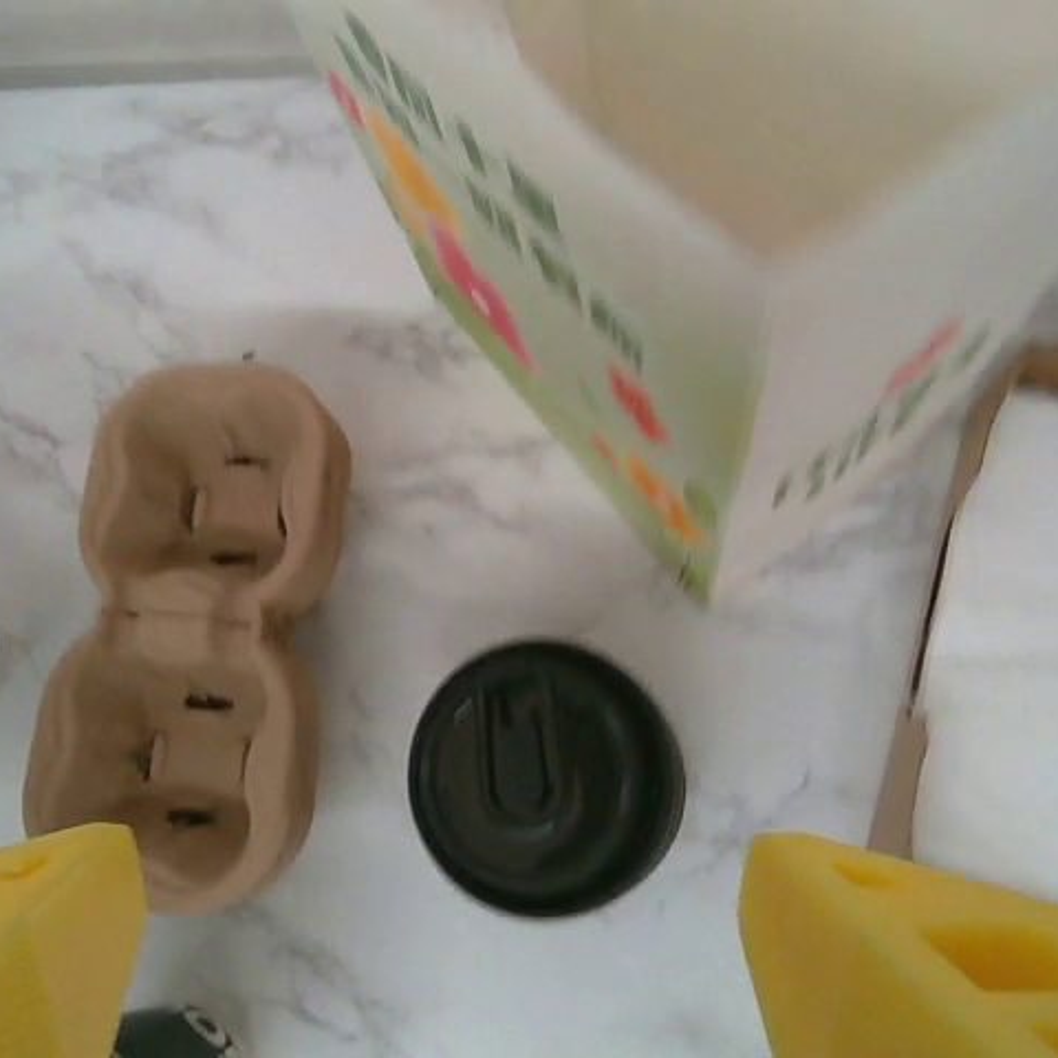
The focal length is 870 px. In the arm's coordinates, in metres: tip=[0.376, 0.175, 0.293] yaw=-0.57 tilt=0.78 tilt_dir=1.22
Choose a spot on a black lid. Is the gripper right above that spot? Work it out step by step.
Black lid: pixel (547, 781)
Where the gripper would land: (573, 847)
Offset right in the picture ≈ -0.007 m
Offset up in the picture ≈ 0.019 m
Picture right, in the arm's axes = (cos(yaw), sin(yaw)) = (cos(-0.57), sin(-0.57)) = (0.842, -0.540)
Picture up, in the arm's axes = (-sin(yaw), cos(yaw)) = (0.540, 0.842)
Move = offset right · picture right + offset up · picture up = -0.007 · (0.842, -0.540) + 0.019 · (0.540, 0.842) = (0.004, 0.020) m
Target = tip + move = (0.376, 0.175) + (0.004, 0.020) = (0.380, 0.195) m
Distance to move = √(0.004² + 0.020²) = 0.02040 m
Lined up (within 0.02 m)? 0.02040 ≥ 0.02, so no
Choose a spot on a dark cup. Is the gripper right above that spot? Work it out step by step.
Dark cup: pixel (159, 1026)
Where the gripper would land: (573, 847)
Offset right in the picture ≈ -0.164 m
Offset up in the picture ≈ -0.066 m
Picture right, in the arm's axes = (cos(yaw), sin(yaw)) = (cos(-0.57), sin(-0.57)) = (0.842, -0.540)
Picture up, in the arm's axes = (-sin(yaw), cos(yaw)) = (0.540, 0.842)
Move = offset right · picture right + offset up · picture up = -0.164 · (0.842, -0.540) + (-0.066) · (0.540, 0.842) = (-0.174, 0.033) m
Target = tip + move = (0.376, 0.175) + (-0.174, 0.033) = (0.202, 0.208) m
Distance to move = √((-0.174)² + 0.033²) = 0.177 m
Lined up (within 0.02 m)? 0.177 ≥ 0.02, so no
